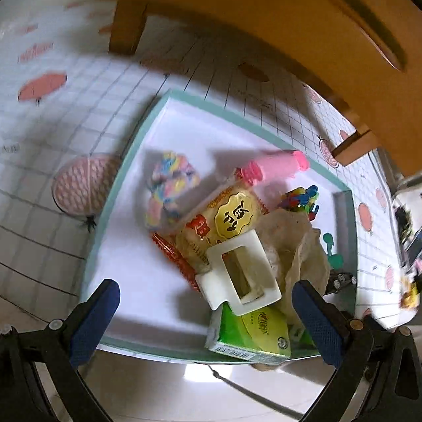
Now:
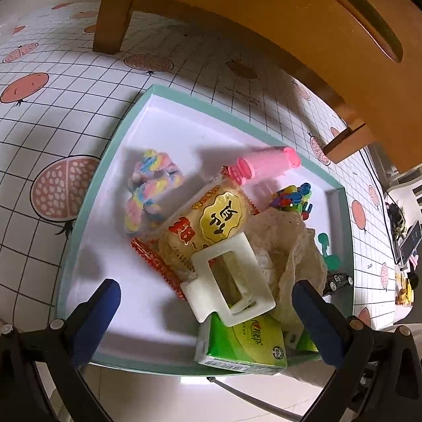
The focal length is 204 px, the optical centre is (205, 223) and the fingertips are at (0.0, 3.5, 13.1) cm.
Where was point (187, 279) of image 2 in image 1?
[201, 271]
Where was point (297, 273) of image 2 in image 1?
[302, 270]
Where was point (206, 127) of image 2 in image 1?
[220, 130]
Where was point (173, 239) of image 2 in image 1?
[190, 234]
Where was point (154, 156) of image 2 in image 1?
[173, 158]
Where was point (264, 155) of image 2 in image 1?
[274, 158]
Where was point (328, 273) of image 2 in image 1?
[332, 272]
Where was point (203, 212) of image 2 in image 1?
[218, 211]
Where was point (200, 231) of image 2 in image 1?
[215, 228]
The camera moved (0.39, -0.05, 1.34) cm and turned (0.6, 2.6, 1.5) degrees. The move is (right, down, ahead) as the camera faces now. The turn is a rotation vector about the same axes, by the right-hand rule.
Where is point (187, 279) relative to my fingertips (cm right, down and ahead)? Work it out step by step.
In image 1: (201, 271)
Lens distortion: small
Corrected for the turn = (201, 271) rotated by (-0.6, -2.6, -1.5) degrees = (193, 274)
Parallax in x = 193 - 187 = 6 px, too small to triangulate
Depth ~ 12.6 cm
Right of the camera = (x - centre x) * depth / focal length = (187 - 205) * 12.6 / 204 = -1.1 cm
Down from the camera = (y - centre y) * depth / focal length = (279 - 223) * 12.6 / 204 = 3.5 cm
Offset = (right, down, depth) - fingertips = (-1.1, 3.5, 12.6) - (0.0, 3.5, 13.1) = (-1.1, 0.0, -0.5) cm
Between the fingers? yes
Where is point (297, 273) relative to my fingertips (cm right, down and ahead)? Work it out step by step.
In image 1: (302, 270)
Lens distortion: too large to triangulate
Depth ~ 14.0 cm
Right of the camera ~ 7.0 cm
Down from the camera ~ 3.8 cm
Offset = (right, down, depth) - fingertips = (7.0, 3.8, 14.0) - (0.0, 3.5, 13.1) = (7.0, 0.3, 0.9) cm
Between the fingers? no
